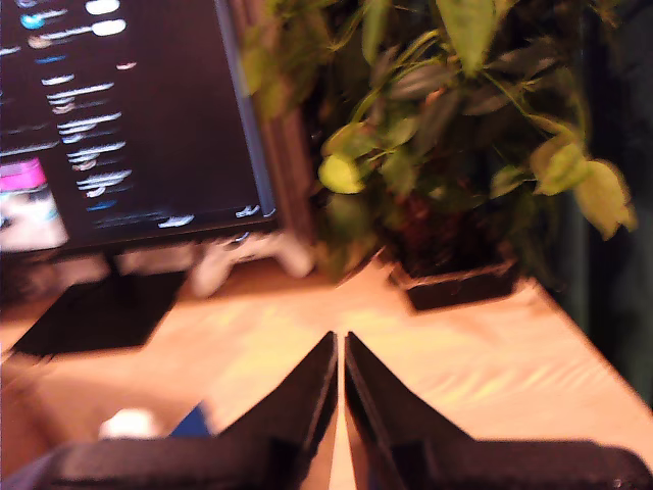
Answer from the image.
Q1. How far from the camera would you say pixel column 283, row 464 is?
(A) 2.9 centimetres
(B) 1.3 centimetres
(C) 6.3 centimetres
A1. (C) 6.3 centimetres

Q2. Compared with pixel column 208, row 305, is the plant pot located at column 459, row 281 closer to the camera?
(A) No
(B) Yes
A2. (B) Yes

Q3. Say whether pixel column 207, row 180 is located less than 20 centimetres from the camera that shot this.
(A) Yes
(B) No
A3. (B) No

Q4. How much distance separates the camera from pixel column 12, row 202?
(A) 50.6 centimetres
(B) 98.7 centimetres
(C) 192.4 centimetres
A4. (A) 50.6 centimetres

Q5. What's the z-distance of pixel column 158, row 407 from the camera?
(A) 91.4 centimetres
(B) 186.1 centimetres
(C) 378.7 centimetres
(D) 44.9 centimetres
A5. (D) 44.9 centimetres

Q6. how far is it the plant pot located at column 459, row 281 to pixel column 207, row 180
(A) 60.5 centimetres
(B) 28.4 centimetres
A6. (B) 28.4 centimetres

